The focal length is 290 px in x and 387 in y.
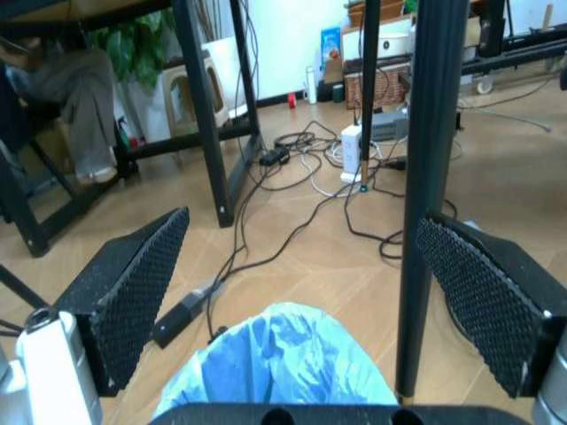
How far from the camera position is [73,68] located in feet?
4.546

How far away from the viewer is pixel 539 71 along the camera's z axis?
1.844 m

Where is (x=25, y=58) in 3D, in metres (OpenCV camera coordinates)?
(-1.203, -0.542, 1.335)

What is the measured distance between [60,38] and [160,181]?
74.2 cm

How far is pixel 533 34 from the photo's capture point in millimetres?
1753

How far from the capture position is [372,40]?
87.1 centimetres

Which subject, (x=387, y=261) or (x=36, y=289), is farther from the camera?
(x=36, y=289)

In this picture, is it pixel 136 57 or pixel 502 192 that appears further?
pixel 136 57

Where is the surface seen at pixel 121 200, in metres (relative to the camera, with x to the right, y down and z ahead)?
(-0.890, -0.053, 1.585)

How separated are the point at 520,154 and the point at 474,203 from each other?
37.5cm

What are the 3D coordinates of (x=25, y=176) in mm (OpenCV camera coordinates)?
(-1798, -192, 1990)

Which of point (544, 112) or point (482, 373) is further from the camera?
point (544, 112)

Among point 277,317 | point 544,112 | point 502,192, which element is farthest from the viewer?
point 544,112

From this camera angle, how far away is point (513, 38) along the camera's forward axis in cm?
177.5

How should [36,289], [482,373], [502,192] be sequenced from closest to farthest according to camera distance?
[482,373]
[502,192]
[36,289]

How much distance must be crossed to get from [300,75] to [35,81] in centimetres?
186.3

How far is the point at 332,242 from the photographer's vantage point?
89.7cm

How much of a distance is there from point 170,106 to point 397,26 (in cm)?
164.4

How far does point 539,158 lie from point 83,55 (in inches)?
78.66

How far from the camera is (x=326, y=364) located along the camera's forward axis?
30.0cm

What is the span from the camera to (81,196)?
1501mm

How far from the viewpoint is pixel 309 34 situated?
8.024 feet

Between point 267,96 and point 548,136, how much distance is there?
203.2 centimetres
